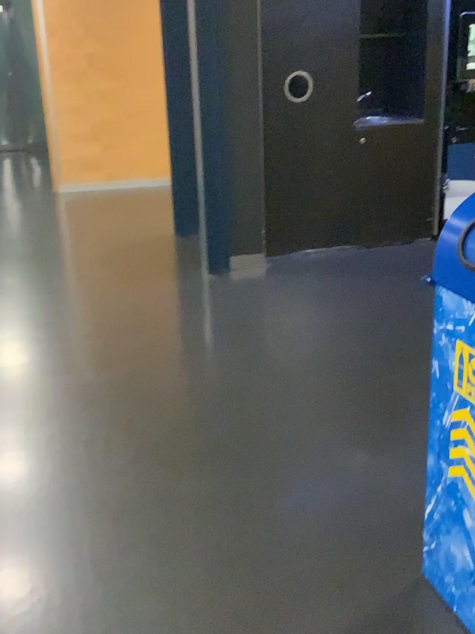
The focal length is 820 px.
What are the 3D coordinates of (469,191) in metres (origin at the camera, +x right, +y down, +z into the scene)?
(0.55, -0.30, 1.94)

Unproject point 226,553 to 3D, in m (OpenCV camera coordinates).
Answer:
(-0.03, 0.69, 2.39)

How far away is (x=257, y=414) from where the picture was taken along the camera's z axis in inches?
128

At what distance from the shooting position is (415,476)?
2.77 meters

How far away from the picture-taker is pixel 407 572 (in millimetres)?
2301

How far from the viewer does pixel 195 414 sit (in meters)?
3.29

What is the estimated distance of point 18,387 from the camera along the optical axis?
3.59 meters

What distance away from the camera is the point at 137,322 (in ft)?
14.2

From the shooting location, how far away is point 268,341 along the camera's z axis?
4.01 m

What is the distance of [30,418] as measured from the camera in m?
3.30

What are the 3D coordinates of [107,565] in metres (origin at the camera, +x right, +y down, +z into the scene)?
(-0.38, 0.72, 2.36)

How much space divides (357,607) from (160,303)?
2.72 m

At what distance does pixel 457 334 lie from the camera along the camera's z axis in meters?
1.82
